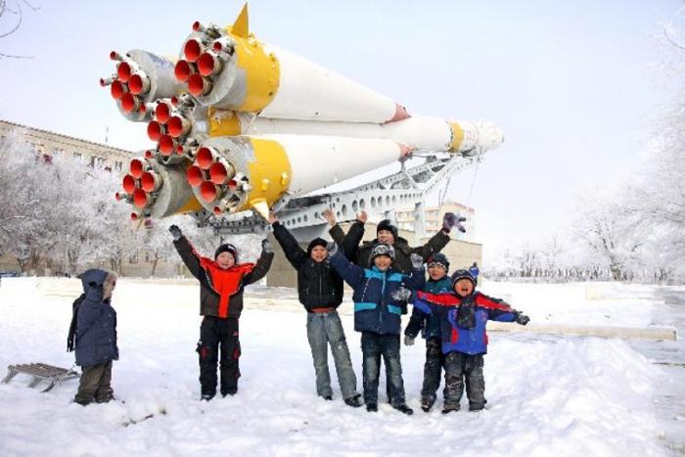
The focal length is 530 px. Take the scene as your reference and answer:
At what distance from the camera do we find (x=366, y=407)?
480 cm

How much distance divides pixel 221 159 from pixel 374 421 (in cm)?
322

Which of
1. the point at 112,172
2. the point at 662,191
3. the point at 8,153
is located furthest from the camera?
the point at 112,172

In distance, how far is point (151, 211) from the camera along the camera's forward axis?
6270mm

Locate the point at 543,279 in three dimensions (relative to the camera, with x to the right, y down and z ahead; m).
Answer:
(18.62, 4.71, 48.66)

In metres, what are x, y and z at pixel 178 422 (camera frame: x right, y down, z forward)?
(-1.31, 1.55, 4.20)

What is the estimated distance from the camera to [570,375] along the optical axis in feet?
17.6

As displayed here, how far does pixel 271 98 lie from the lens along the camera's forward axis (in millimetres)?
7043

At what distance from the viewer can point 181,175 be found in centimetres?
631

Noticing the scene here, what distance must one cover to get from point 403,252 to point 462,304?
2.89 feet

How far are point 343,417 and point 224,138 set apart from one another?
3460 mm

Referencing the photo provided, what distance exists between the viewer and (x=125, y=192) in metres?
6.20

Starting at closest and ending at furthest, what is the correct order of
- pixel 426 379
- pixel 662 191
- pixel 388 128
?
1. pixel 426 379
2. pixel 388 128
3. pixel 662 191

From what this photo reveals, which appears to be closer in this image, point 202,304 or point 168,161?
point 202,304

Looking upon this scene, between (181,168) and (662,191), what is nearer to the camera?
(181,168)

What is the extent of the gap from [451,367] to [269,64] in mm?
4333

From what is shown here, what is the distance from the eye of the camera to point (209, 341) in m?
5.03

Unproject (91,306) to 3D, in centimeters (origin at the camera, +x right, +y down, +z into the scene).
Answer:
(-228, 71, 478)

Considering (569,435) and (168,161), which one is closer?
(569,435)

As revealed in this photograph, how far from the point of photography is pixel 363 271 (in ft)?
16.3

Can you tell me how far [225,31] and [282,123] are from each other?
69.9 inches

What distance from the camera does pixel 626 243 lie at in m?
26.1

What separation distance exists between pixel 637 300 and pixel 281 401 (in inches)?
646
